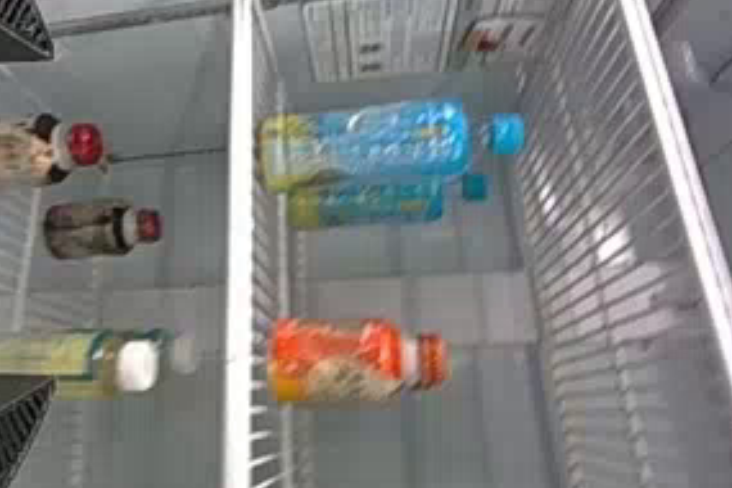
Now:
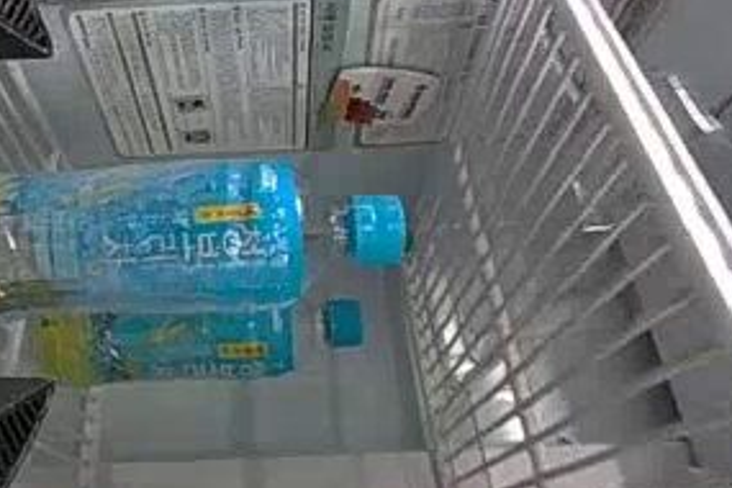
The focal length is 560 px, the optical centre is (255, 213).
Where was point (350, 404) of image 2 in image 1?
[471, 243]
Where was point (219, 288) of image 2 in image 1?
[421, 172]
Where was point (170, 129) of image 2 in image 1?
[354, 64]
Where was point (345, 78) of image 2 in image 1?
[479, 26]
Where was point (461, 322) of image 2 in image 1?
[552, 185]
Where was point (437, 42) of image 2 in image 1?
[546, 0]
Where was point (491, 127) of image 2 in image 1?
[580, 59]
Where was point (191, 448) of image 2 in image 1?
[362, 272]
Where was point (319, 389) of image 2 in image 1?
[449, 233]
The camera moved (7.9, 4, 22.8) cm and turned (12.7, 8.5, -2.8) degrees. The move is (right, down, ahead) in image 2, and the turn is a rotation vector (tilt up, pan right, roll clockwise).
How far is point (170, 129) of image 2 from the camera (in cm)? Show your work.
Match in image 1: (354, 64)
Lens distortion: small
Corrected for the turn = (354, 64) rotated by (-12.7, -8.5, 2.8) degrees = (272, 196)
Parallax in x = 272 - 170 = 102 px
Pixels from centre = 272 - 255 = 17 px
Depth = (focal length * move right - pixels from centre * move ahead) / parallax = (560 * 7.9 - 17 * 22.8) / 102 = (4424 - 387.6) / 102 = 4036.4 / 102 = 39.6 cm
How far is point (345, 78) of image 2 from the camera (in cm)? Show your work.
Match in image 1: (479, 26)
Lens distortion: small
Corrected for the turn = (479, 26) rotated by (-12.7, -8.5, 2.8) degrees = (385, 170)
Parallax in y = 170 - 78 = 92 px
Pixels from centre = 170 - 213 = -43 px
Depth = (focal length * move down - pixels from centre * move ahead) / parallax = (560 * 4 - (-43) * 22.8) / 92 = (2240 - (-980.4)) / 92 = 3220.4 / 92 = 35.0 cm
